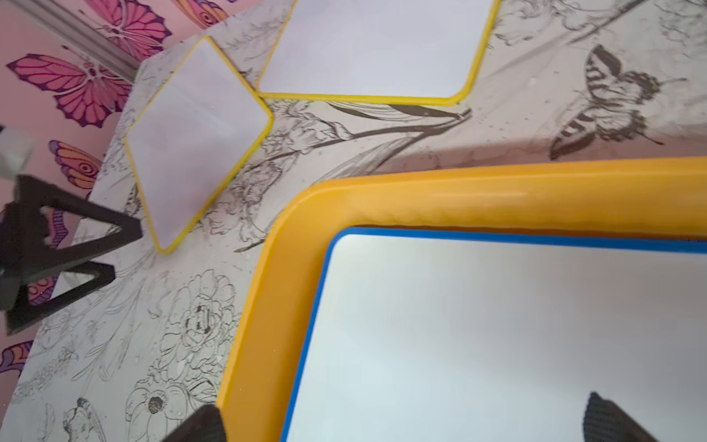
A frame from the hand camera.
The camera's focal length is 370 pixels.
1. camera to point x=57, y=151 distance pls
About 716 mm.
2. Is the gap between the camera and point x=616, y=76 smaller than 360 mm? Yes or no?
Yes.
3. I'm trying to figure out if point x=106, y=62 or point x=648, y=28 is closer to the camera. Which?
Point x=648, y=28.
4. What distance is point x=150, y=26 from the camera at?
About 712 mm.
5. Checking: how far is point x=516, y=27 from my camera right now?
About 299 mm.
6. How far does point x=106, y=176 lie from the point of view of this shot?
About 670 mm.
